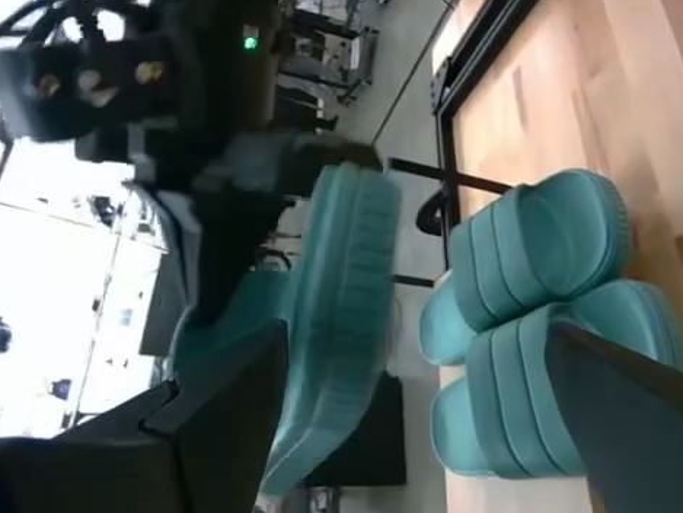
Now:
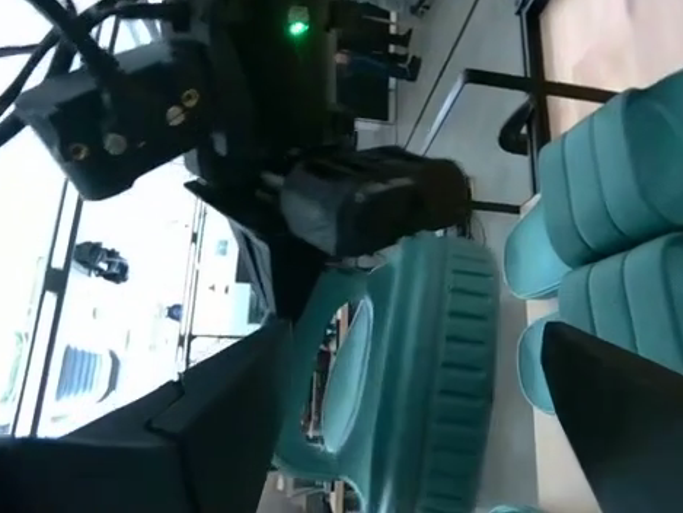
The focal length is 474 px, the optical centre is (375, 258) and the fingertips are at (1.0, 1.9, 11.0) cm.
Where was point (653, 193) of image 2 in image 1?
[540, 269]
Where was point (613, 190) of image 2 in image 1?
[510, 265]
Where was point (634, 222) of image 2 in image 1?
[526, 292]
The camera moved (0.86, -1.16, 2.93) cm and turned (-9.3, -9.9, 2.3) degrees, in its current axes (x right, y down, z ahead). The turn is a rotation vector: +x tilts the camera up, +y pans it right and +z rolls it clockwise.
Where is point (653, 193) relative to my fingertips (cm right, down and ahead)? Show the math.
Match in image 1: (540, 269)
Lens distortion: small, but the parallax is too slight for a reliable depth
Depth: about 25.7 cm
Right of the camera = (x - centre x) * depth / focal length = (653 - 375) * 25.7 / 474 = 15.1 cm
Down from the camera = (y - centre y) * depth / focal length = (193 - 258) * 25.7 / 474 = -3.5 cm
From the fingertips = (right, down, depth) - fingertips = (15.1, -3.5, 25.7) - (1.0, 1.9, 11.0) = (14.1, -5.4, 14.7) cm
Between the fingers? no
